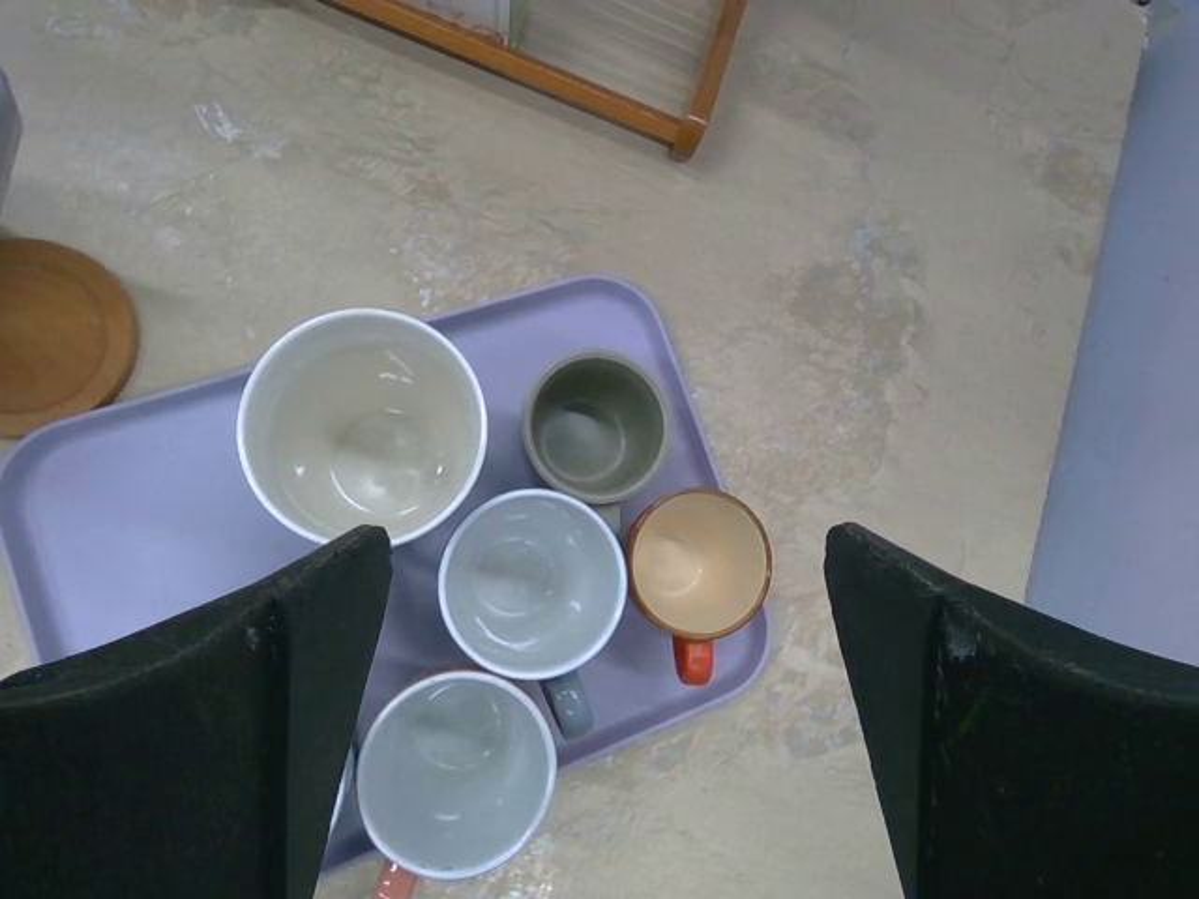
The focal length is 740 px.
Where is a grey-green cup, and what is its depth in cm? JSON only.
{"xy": [596, 420], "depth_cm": 36.3}
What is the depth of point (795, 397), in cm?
40.0
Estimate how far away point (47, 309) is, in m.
0.326
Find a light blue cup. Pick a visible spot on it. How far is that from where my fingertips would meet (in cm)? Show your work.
Where the fingertips would meet: pixel (606, 537), depth ≈ 15.0 cm
Light blue cup: pixel (531, 579), depth ≈ 34.6 cm
Ahead = object depth - fingertip depth = 34.6 - 15.0 = 19.6 cm
Right of the fingertips ≈ -3.7 cm
Down from the fingertips ≈ 4.1 cm
Total distance = sqrt(ahead^2 + right^2 + down^2) = sqrt(19.6^2 + (-3.7)^2 + 4.1^2) = 20.4 cm
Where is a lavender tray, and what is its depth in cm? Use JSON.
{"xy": [135, 523], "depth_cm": 32.2}
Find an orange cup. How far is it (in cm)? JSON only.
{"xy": [701, 562], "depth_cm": 36.0}
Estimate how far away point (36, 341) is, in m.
0.323
